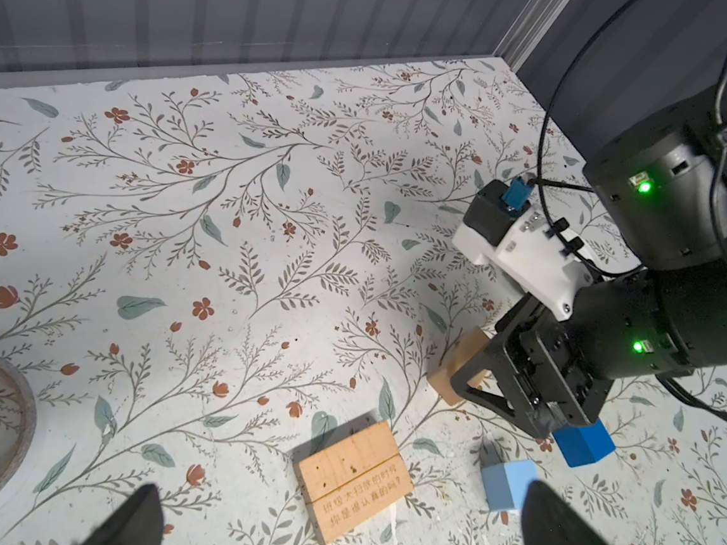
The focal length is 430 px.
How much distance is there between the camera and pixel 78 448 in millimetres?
255

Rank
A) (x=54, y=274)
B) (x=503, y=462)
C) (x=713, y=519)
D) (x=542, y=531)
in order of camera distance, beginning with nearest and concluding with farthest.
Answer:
(x=542, y=531) < (x=54, y=274) < (x=503, y=462) < (x=713, y=519)

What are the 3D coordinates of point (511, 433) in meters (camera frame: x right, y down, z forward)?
(0.129, 0.131, 0.385)

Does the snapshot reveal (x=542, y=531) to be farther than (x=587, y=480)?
No

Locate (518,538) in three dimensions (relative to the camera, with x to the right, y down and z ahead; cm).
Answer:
(11.9, 19.3, 34.2)

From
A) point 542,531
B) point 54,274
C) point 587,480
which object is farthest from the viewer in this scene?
point 587,480

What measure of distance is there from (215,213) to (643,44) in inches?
24.62

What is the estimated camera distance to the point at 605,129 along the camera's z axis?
2.231ft

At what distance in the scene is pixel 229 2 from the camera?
43.5cm

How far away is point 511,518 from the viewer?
0.348 m

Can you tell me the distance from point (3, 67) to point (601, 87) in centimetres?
76.0

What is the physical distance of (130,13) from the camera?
0.393m

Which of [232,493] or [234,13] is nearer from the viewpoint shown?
[232,493]

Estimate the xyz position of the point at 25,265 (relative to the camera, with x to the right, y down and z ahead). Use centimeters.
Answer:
(-23.9, -0.5, 28.9)

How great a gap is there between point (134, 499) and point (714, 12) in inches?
29.44

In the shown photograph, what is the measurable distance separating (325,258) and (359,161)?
13.3 centimetres

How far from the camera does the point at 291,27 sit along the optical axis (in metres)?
0.499

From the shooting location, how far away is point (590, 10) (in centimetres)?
65.2

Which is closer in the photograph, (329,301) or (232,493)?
(232,493)

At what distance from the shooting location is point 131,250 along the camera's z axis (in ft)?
1.064

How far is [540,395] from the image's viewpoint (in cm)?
28.4

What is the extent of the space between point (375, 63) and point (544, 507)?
58.7cm

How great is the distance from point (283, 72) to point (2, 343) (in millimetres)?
373
